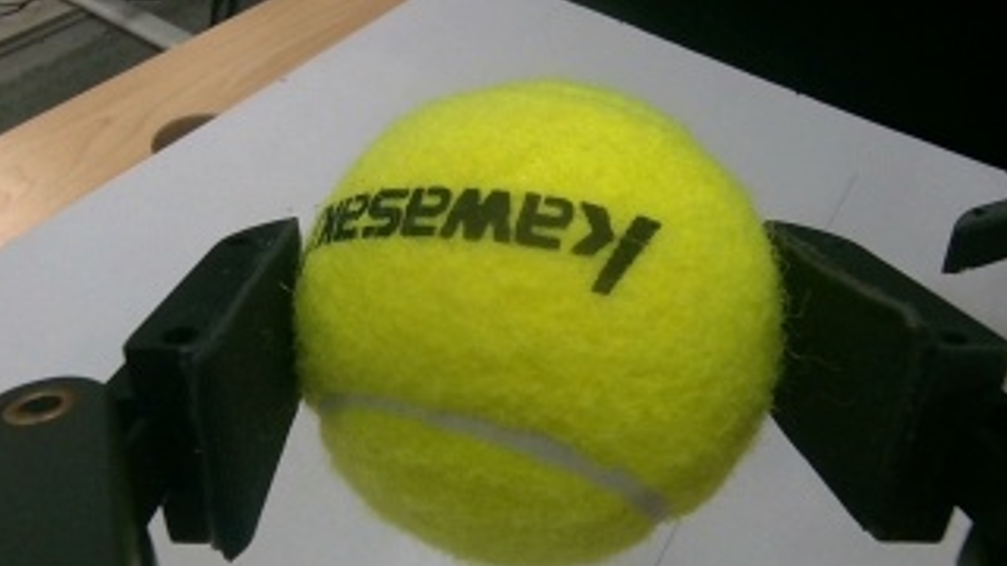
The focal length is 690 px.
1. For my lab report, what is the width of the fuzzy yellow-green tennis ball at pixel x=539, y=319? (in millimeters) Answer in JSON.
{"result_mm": 64}
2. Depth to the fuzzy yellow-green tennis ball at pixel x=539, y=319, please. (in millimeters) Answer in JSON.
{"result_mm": 78}
